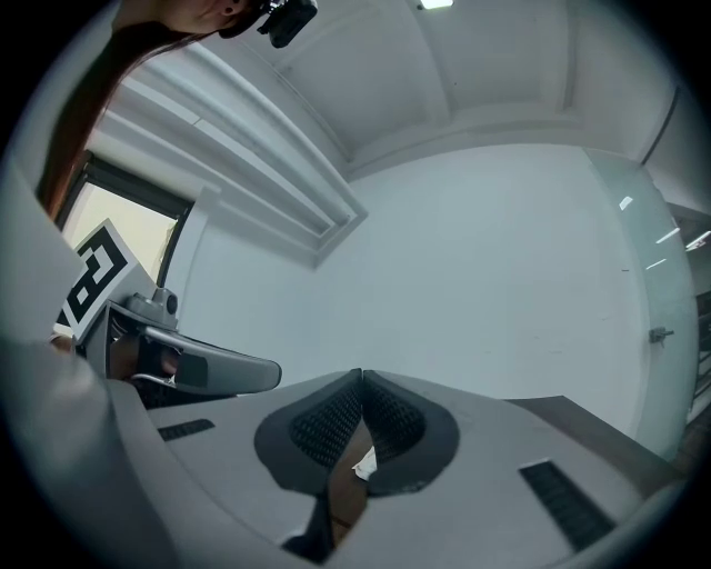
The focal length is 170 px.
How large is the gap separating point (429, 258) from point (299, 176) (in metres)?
1.057

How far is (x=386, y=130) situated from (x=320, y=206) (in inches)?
63.08

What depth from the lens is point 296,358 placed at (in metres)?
1.301

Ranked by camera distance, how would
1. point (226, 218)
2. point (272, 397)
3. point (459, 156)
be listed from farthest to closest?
point (459, 156), point (226, 218), point (272, 397)

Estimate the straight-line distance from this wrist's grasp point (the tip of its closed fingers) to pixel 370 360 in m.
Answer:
1.075

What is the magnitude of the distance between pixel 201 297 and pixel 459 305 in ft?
4.970

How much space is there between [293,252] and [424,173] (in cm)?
133.4

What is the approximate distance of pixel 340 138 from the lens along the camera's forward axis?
1.873 meters

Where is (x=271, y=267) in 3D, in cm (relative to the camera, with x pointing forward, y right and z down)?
(121.0, -65.9, -15.1)

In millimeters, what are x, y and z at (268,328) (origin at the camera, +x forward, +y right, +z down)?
(1134, -653, 304)

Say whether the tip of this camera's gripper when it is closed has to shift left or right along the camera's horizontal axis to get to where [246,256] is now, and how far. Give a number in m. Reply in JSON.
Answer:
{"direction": "left", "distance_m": 0.770}

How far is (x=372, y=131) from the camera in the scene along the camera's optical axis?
1.772 meters

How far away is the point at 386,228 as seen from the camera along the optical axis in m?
1.291

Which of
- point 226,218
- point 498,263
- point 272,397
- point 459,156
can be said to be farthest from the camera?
point 459,156

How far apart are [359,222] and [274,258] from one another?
78.2cm

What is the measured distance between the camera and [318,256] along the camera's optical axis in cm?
160.9

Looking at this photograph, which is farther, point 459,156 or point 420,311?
point 459,156

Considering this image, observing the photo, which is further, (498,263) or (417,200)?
(417,200)

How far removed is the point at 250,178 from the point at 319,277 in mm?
994

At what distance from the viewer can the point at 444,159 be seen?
46.21 inches

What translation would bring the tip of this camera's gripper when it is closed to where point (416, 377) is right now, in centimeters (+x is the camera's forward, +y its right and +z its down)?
(80.4, 35.8, 48.8)

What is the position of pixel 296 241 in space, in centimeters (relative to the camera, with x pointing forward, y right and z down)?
(143.3, -54.9, -40.5)

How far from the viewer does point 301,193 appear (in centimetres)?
127.3

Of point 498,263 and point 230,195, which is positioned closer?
point 498,263

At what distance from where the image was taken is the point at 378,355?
3.498 feet

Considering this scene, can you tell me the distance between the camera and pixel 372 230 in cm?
135.6

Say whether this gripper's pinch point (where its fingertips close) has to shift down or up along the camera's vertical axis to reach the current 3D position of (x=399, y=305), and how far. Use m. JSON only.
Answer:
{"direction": "down", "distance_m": 0.066}
